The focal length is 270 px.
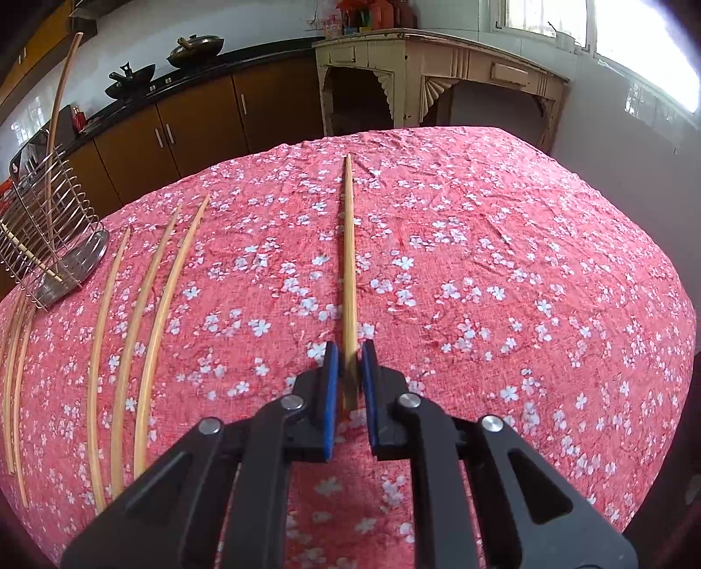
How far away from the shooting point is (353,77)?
0.96m

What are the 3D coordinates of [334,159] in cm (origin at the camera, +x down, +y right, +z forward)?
(-13.7, -1.6, 26.9)

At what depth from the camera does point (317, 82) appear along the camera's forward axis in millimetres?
992

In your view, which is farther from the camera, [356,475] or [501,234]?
[501,234]

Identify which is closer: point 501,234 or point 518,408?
point 518,408

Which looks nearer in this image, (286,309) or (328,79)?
(286,309)

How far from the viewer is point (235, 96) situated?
2.937 ft

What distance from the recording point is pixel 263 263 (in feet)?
0.55

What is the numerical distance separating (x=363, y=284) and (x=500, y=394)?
0.312 ft

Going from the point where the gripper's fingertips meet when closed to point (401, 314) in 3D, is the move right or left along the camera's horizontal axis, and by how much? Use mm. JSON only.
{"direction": "right", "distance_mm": 26}

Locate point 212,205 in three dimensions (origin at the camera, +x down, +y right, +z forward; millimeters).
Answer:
(-74, -127, 219)

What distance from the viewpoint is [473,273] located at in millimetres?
156

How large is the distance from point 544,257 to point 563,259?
0.02 meters

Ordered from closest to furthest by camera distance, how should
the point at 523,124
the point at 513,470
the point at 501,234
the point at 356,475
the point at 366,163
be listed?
the point at 513,470, the point at 356,475, the point at 501,234, the point at 366,163, the point at 523,124

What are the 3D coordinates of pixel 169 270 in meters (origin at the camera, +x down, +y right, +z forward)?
(-0.011, -0.134, 0.168)

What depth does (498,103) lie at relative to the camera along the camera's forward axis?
0.92 meters

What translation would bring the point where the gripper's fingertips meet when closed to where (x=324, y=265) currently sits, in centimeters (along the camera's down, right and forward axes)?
(-4.9, -1.6, 3.4)

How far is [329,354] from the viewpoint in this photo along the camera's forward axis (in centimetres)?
10.5

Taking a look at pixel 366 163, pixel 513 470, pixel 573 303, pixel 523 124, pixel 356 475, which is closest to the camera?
pixel 513 470

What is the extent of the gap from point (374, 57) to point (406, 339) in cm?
72.4

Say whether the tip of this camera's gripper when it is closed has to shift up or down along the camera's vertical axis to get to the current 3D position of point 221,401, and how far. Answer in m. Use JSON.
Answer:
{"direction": "down", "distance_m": 0.019}

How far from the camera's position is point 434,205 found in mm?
206

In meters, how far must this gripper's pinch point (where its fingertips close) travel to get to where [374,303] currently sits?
0.03

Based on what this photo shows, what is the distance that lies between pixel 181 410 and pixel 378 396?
0.329 feet

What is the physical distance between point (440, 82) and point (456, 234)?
566 mm

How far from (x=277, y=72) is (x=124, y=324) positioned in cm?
123.8

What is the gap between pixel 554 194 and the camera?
23.0 cm
